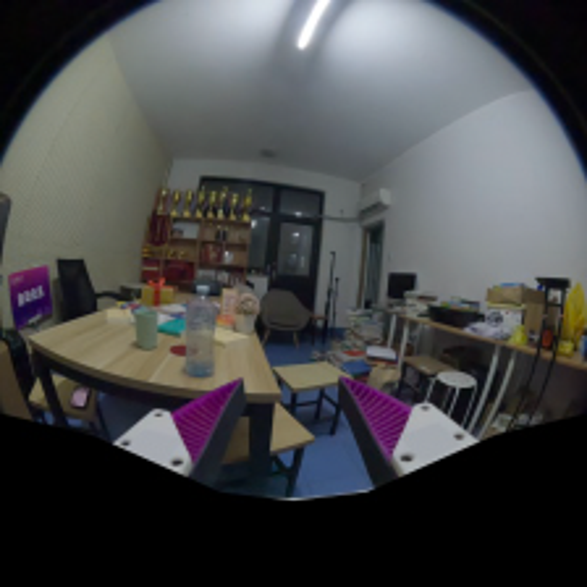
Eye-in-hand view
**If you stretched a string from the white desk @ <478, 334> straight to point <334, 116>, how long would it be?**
2.786 m

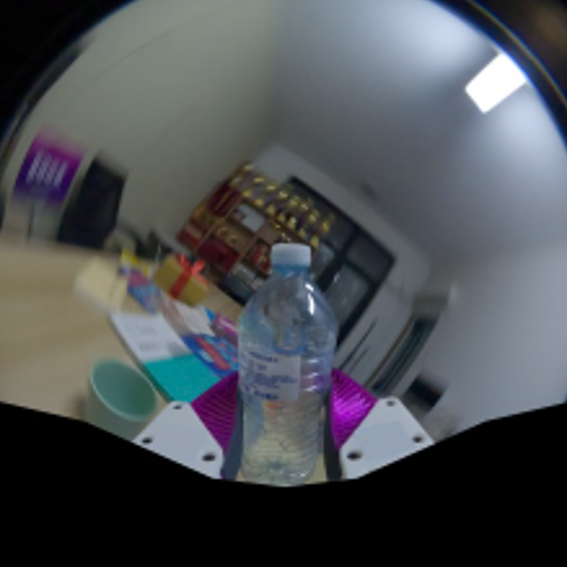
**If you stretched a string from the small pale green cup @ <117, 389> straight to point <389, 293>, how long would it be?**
4.104 m

